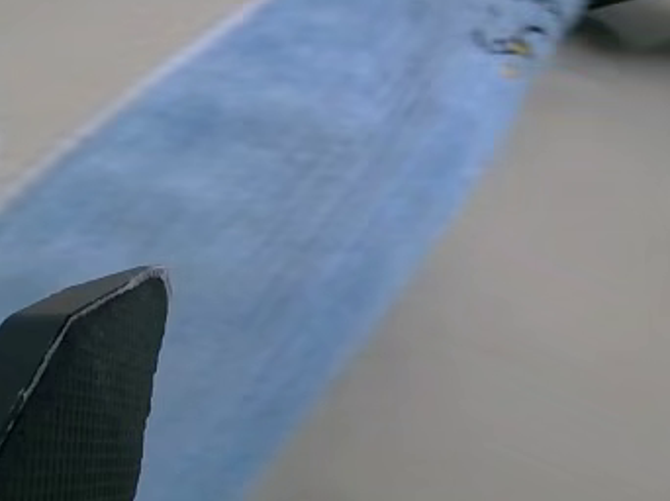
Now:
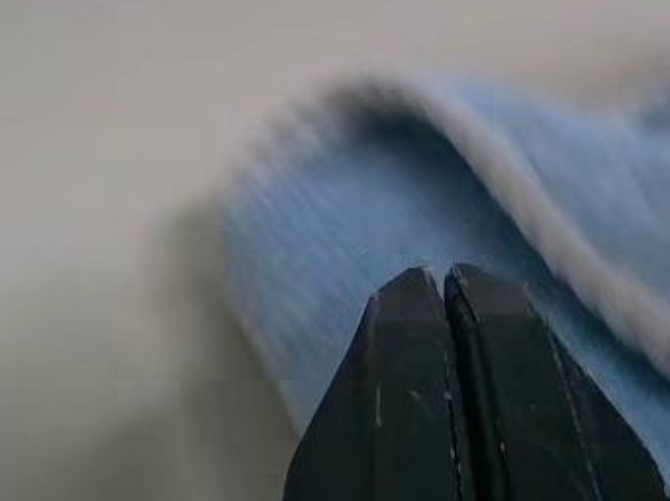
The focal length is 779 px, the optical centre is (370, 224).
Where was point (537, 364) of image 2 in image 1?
on the gripper
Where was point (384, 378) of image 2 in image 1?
on the gripper
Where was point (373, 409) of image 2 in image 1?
on the gripper
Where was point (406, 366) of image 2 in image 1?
on the gripper
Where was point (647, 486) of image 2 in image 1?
on the gripper
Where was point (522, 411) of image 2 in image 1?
on the gripper
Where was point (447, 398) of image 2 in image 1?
on the gripper
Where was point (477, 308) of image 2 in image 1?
on the gripper
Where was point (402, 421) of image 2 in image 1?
on the gripper
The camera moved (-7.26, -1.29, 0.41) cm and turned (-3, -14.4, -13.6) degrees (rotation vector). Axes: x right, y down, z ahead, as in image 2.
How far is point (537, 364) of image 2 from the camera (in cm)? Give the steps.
Match in image 1: it moves with the camera, so can't triangulate
Depth ≈ 7.2 cm
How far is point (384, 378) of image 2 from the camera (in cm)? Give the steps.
Match in image 1: it moves with the camera, so can't triangulate
Depth ≈ 7.0 cm
